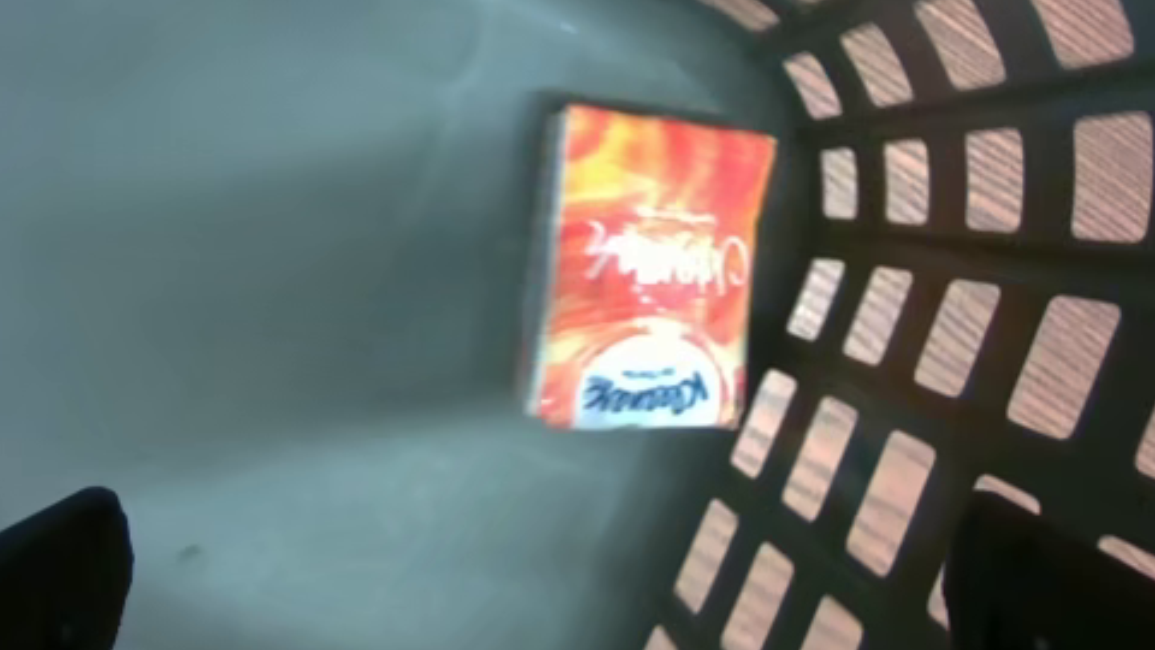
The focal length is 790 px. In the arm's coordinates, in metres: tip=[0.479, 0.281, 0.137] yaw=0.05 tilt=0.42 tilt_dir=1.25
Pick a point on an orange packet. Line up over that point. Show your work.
Orange packet: at (636, 162)
Where the gripper would land: (452, 356)
Offset right in the picture ≈ 0.044 m
Offset up in the picture ≈ 0.050 m
Picture right, in the arm's axes = (cos(yaw), sin(yaw)) = (cos(0.05), sin(0.05)) = (0.999, 0.050)
Picture up, in the arm's axes = (-sin(yaw), cos(yaw)) = (-0.050, 0.999)
Move = offset right · picture right + offset up · picture up = 0.044 · (0.999, 0.050) + 0.050 · (-0.050, 0.999) = (0.041, 0.052) m
Goal = tip + move = (0.479, 0.281) + (0.041, 0.052) = (0.520, 0.333) m
Distance to move = √(0.041² + 0.052²) = 0.066 m
Lined up to begin with (within 0.02 m)? 0.066 ≥ 0.02, so no
